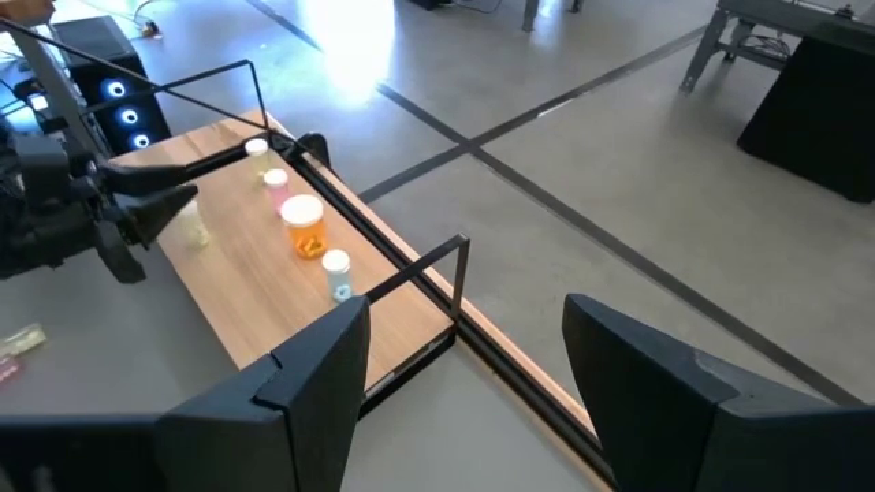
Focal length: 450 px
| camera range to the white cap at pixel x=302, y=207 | 0.492 m. |
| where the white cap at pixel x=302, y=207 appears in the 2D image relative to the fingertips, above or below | Above. |
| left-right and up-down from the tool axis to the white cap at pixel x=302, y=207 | Left by 0.158 m, then down by 0.076 m. |
